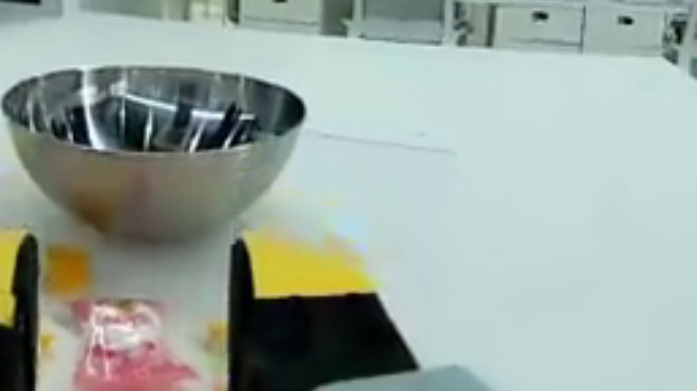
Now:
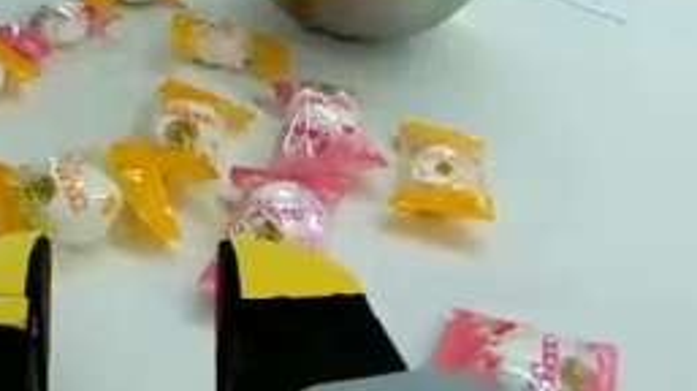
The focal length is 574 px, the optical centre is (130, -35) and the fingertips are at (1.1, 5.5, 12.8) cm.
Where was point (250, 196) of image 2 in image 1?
out of view
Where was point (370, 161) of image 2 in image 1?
[176, 373]
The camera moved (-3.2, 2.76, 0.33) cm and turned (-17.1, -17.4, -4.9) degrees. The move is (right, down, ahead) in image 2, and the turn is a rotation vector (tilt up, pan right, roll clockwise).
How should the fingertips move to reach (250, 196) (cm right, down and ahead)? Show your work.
Match in image 1: out of view, so can't triangulate
Depth ~ 20.1 cm
Right of the camera ~ 4.5 cm
Down from the camera ~ 8.8 cm
Offset = (right, down, depth) - fingertips = (4.5, 8.8, 20.1) - (1.1, 5.5, 12.8) = (3.4, 3.3, 7.3) cm
Is that point where the fingertips would close? no
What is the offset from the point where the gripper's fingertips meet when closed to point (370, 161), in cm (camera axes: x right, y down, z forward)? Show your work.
Match in image 1: (176, 373)
Lens distortion: too large to triangulate
Depth ~ 22.5 cm
Right of the camera ~ 10.5 cm
Down from the camera ~ 8.6 cm
Offset = (right, down, depth) - fingertips = (10.5, 8.6, 22.5) - (1.1, 5.5, 12.8) = (9.4, 3.1, 9.7) cm
Is that point where the fingertips would close? no
